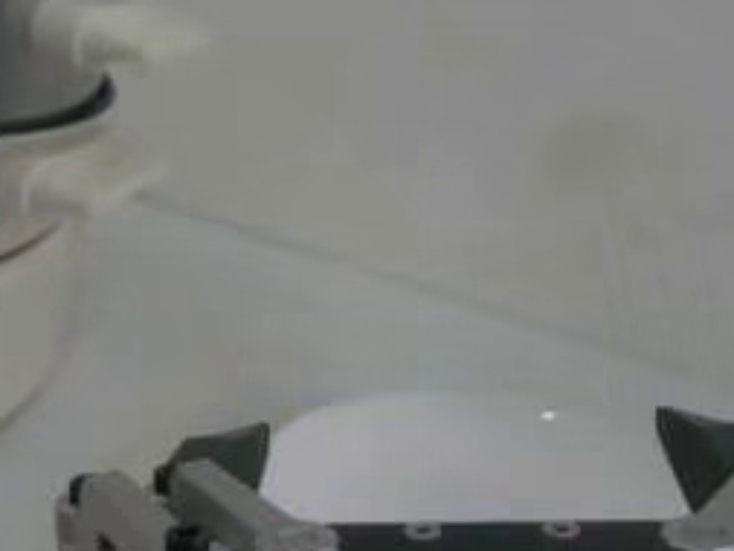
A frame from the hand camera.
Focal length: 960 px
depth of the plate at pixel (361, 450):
47.7 cm
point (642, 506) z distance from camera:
49.9 cm
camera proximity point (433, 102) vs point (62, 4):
point (62, 4)
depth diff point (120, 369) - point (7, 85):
16.8 cm
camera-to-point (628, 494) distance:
50.6 cm
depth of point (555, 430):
53.8 cm
